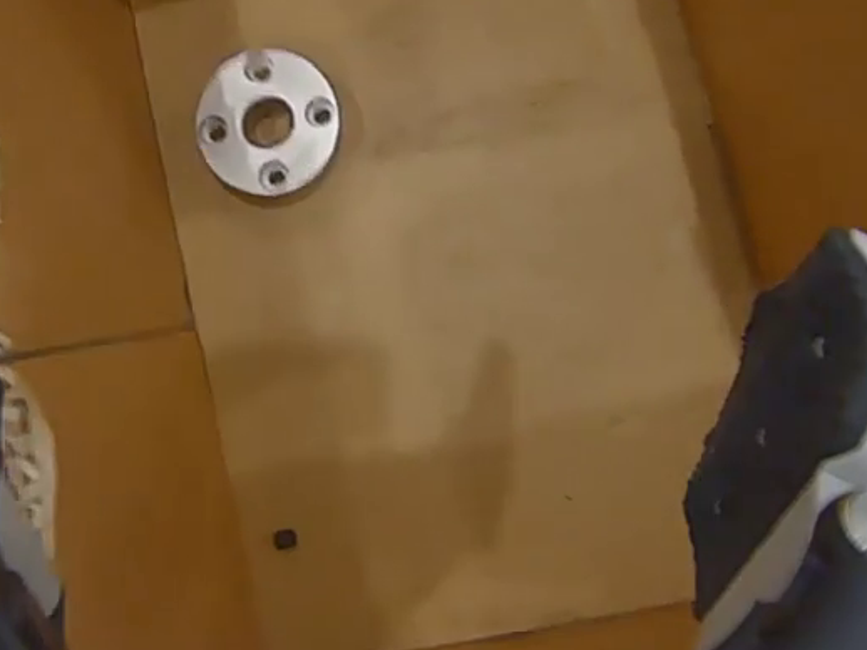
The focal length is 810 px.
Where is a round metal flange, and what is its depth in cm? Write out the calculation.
Pixel: (270, 114)
Edges: (268, 49), (268, 196)
Size in pixels = 196 - 49 = 147 px
Real size: about 5.8 cm
Depth = focal length * real size / size in pixels = 810 * 5.8 / 147 = 32.0 cm
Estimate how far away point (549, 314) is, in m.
0.313
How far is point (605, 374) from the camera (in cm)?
30.9
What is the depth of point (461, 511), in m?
0.313
